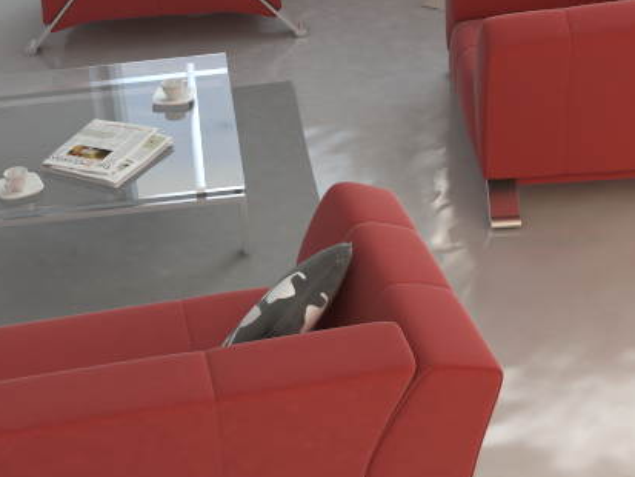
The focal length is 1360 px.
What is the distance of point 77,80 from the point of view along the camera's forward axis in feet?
16.8

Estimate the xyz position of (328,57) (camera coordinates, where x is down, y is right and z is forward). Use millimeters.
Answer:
(-785, 46, 5897)

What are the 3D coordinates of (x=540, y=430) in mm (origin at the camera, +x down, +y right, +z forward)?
(510, 595, 3737)

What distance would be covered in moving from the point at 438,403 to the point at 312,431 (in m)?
0.27

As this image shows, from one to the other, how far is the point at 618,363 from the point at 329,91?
2063 mm

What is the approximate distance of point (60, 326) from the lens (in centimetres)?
356

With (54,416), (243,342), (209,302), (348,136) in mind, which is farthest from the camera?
(348,136)

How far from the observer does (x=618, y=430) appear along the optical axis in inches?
147

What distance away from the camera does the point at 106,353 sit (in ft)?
11.3

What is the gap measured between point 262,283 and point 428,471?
58.6 inches

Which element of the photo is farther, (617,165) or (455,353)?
(617,165)

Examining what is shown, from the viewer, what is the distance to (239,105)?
552cm

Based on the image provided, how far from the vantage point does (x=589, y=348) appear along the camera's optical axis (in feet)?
13.2

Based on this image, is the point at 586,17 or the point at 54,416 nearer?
the point at 54,416

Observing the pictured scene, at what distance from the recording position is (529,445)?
3687 millimetres

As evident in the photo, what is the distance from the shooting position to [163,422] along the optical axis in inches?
107

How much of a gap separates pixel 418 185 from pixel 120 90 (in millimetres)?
1162

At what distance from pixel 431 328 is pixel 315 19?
358cm

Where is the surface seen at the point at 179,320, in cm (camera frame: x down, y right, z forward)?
(21, -36, 356)

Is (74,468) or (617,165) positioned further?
(617,165)

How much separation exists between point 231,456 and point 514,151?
2.07 metres

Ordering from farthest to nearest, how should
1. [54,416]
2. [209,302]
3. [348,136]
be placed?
[348,136] > [209,302] > [54,416]

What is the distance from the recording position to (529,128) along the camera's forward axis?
14.9 feet
